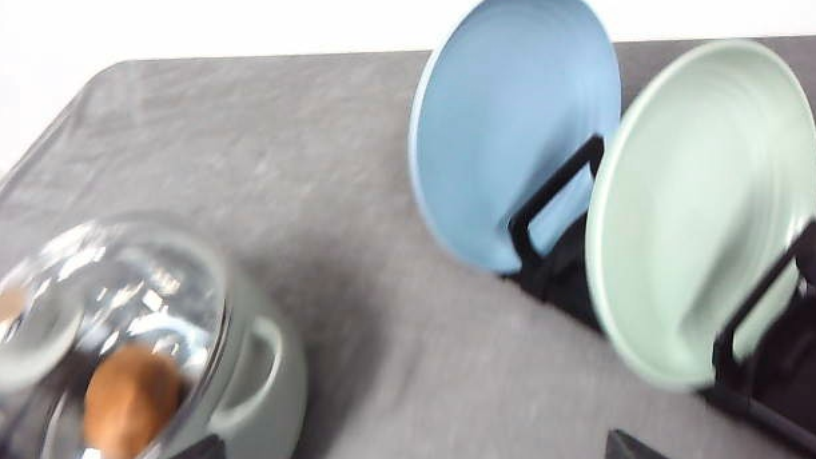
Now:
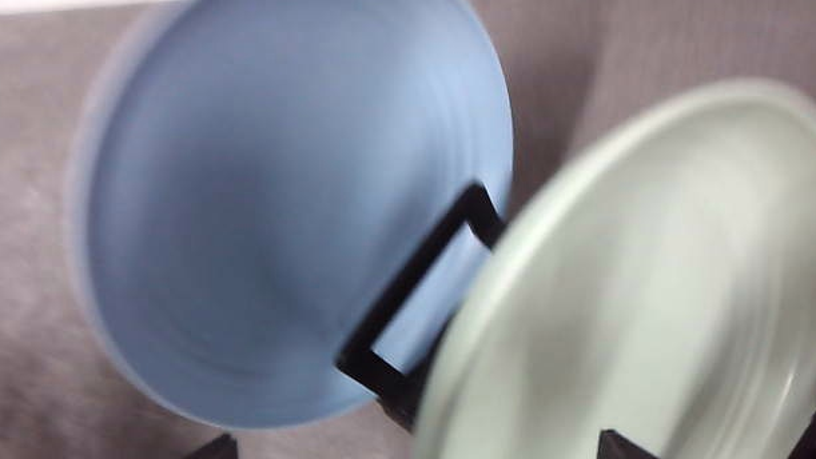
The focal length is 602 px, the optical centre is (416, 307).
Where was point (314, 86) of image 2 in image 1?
[517, 66]
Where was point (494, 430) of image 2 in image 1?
[629, 190]
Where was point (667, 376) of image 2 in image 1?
[712, 221]
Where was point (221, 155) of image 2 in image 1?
[469, 92]
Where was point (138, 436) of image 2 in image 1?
[342, 305]
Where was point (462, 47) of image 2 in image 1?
[597, 59]
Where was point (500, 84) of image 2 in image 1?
[615, 85]
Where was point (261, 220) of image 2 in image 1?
[477, 137]
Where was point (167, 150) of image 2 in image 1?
[451, 81]
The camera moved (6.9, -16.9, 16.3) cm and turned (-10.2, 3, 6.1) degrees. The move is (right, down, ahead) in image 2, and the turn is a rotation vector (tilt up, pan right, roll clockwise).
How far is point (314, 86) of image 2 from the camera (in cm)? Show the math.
In image 1: (517, 66)
Lens distortion: small
Without the rotation = (517, 66) rotated by (10.2, -3, -6.1) degrees = (458, -76)
Shift in y = -76 - 86 = -162 px
Pixels from centre = -76 - 307 = -383 px
Depth = (focal length · move down - pixels from centre · move ahead) / shift = (602 · (-16.9) - (-383) · 16.3) / (-162) = (-10173.8 - (-6242.9)) / (-162) = -3930.9 / (-162) = 24.3 cm
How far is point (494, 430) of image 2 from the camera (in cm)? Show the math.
In image 1: (629, 190)
Lens distortion: small
Without the rotation = (629, 190) rotated by (10.2, -3, -6.1) degrees = (585, 55)
Shift in y = 55 - 430 = -375 px
Pixels from centre = 55 - 307 = -252 px
Depth = (focal length · move down - pixels from centre · move ahead) / shift = (602 · (-16.9) - (-252) · 16.3) / (-375) = (-10173.8 - (-4107.6)) / (-375) = -6066.2 / (-375) = 16.2 cm
